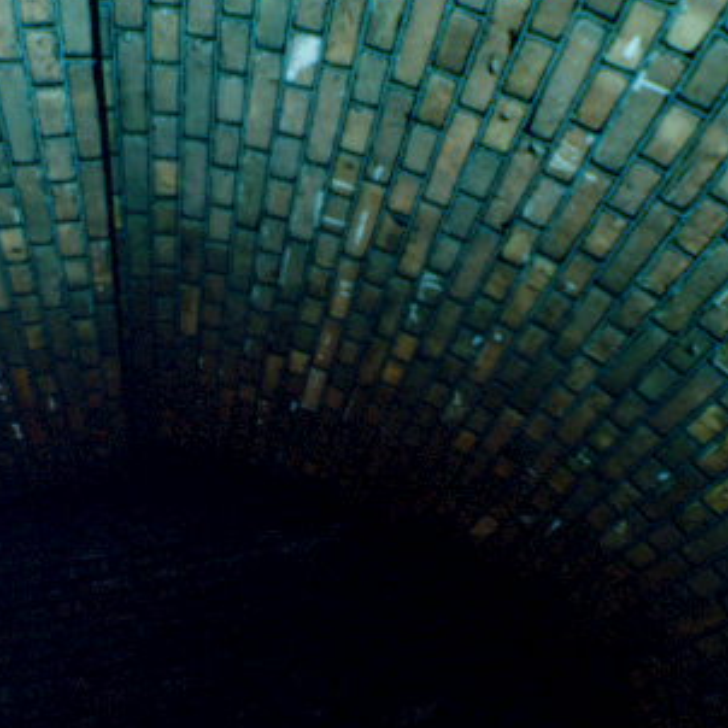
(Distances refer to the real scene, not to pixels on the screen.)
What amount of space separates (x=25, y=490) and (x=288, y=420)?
4.64ft

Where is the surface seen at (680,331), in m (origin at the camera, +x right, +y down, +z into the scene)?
(0.85, -0.06, 2.34)

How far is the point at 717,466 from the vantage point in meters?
2.45

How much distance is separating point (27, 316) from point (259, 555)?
1679 millimetres

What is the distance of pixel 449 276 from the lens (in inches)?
104

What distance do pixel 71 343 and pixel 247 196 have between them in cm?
92

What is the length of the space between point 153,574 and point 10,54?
2428 millimetres

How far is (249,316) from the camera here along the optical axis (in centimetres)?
305

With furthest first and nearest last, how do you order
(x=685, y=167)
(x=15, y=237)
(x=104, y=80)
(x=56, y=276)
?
(x=56, y=276), (x=15, y=237), (x=104, y=80), (x=685, y=167)

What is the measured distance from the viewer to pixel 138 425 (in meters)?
3.68

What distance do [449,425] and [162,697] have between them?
179cm

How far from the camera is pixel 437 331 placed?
2.84m

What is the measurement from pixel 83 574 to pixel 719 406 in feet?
9.12

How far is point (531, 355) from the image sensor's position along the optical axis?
2.71 m

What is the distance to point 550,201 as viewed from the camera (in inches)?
91.6

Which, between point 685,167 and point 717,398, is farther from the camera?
point 717,398

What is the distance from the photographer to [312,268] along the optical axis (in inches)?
110

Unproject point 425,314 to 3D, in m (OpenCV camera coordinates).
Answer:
(0.19, -0.15, 2.81)

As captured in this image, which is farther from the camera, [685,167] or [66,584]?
[66,584]

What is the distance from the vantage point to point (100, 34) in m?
2.15

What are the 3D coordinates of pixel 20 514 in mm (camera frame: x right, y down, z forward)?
(-1745, 760, 3637)

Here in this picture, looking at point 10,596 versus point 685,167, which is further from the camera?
point 10,596

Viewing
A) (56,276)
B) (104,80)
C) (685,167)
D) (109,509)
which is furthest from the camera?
(109,509)
